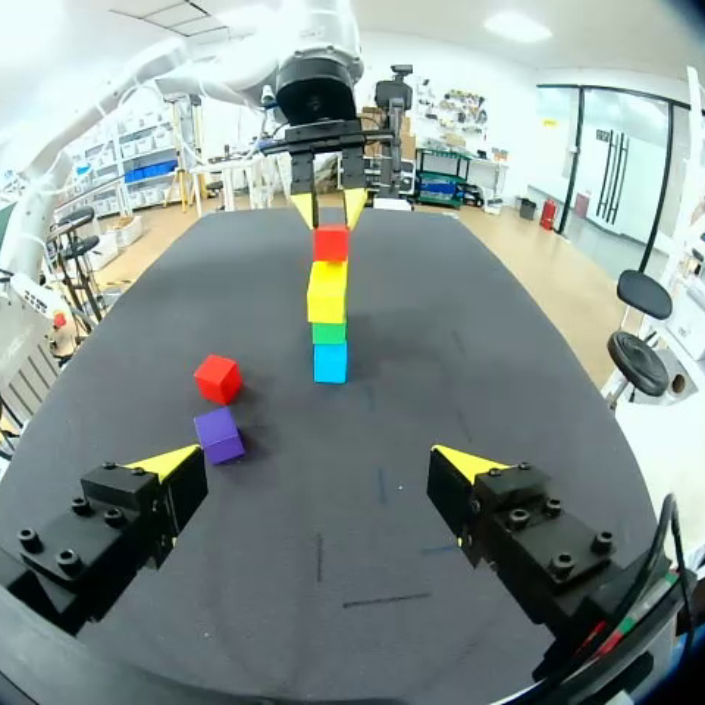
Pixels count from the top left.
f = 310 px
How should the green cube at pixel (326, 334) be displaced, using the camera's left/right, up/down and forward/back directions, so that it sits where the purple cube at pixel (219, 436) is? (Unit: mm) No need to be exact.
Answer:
Left 78mm, down 77mm and back 68mm.
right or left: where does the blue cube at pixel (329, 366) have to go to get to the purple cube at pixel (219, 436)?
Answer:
Left.
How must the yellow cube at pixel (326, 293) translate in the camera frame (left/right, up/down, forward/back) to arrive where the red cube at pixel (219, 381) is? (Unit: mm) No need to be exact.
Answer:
Left 92mm, down 74mm and forward 1mm.
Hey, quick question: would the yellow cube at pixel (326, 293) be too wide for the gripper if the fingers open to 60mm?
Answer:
No.
